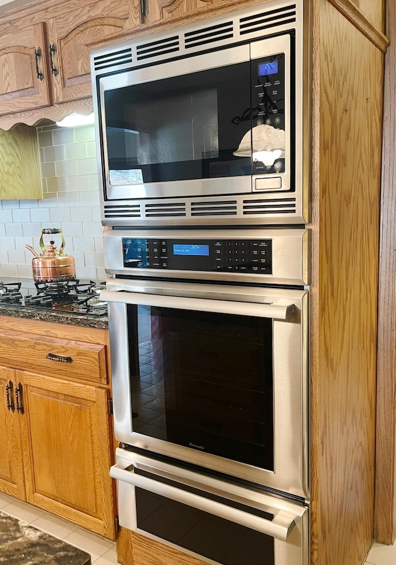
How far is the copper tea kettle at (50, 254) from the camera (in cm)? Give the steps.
Opposite edges: (49, 228), (49, 282)
Real span ~ 24.9 cm
Span in pixels = 282 - 228 = 54 px
Focal length ~ 510 px
Depth = focal length * real span / span in pixels = 510 * 24.9 / 54 = 235.2 cm
